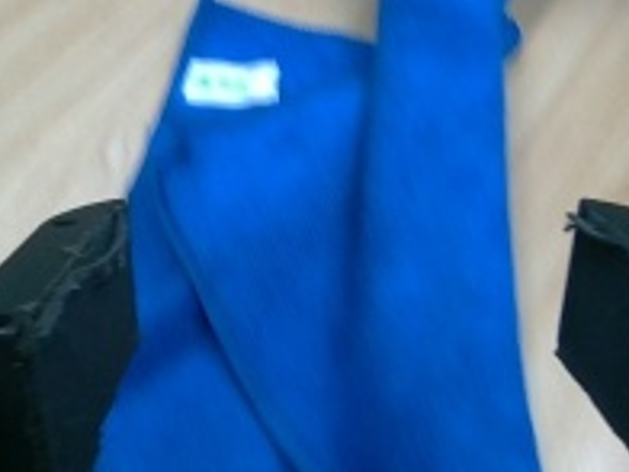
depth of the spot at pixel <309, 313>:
206 mm
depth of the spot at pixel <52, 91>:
257 mm
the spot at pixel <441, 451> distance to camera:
171 mm
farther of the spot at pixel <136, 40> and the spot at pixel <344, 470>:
the spot at pixel <136, 40>
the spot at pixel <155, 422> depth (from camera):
183 mm
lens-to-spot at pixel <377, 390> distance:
182 mm
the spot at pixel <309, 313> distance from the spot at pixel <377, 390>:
35 mm
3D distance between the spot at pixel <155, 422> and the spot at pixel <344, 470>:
52 mm
